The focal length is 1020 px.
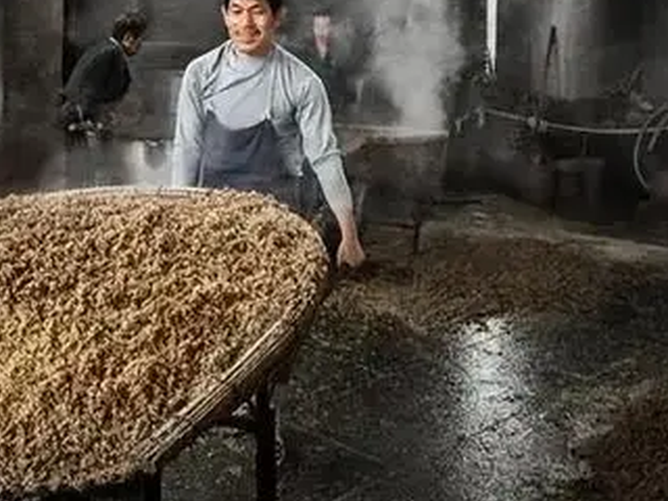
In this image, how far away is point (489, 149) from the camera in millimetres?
13531

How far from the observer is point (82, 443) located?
2578 millimetres

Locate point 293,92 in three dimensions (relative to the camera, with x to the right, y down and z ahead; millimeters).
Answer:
(-181, -699, 4503)

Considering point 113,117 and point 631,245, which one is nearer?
point 631,245

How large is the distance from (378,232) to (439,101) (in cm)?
505

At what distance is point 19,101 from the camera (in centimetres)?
966

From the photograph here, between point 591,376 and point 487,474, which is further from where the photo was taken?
point 591,376

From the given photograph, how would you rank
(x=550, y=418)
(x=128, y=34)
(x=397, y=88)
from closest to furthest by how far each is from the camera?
(x=550, y=418) → (x=128, y=34) → (x=397, y=88)

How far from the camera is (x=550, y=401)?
5.53m

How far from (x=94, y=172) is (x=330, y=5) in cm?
535

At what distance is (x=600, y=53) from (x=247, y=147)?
1114cm

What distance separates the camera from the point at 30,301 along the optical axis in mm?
2935

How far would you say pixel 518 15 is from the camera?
48.7ft

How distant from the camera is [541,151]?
42.8ft

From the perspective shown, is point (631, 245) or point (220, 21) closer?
point (631, 245)

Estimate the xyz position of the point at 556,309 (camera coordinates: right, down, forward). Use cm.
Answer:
(154, 41, 716)

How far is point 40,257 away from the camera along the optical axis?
3061 mm

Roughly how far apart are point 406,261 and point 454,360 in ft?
7.50

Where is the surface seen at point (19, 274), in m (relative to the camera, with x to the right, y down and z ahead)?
(-0.93, 0.07, 3.00)

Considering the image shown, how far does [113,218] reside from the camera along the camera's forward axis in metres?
3.28

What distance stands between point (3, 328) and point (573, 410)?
340 centimetres

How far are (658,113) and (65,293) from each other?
36.4 feet

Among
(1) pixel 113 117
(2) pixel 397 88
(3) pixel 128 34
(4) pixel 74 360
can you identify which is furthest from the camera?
(2) pixel 397 88
